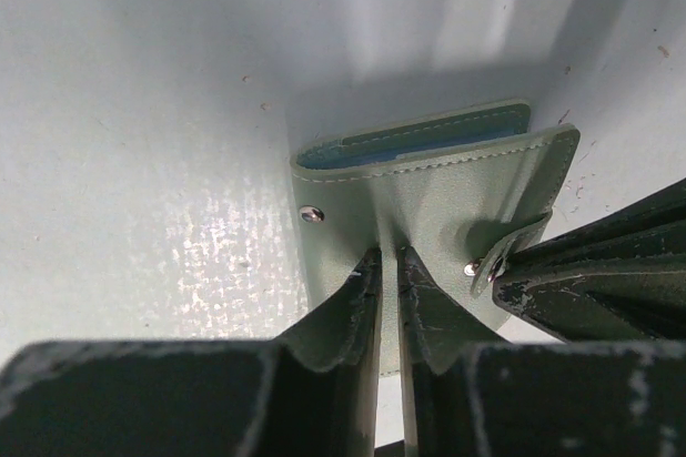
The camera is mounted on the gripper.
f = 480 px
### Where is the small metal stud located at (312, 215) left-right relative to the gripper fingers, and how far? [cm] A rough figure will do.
It comes to 2 cm to the left.

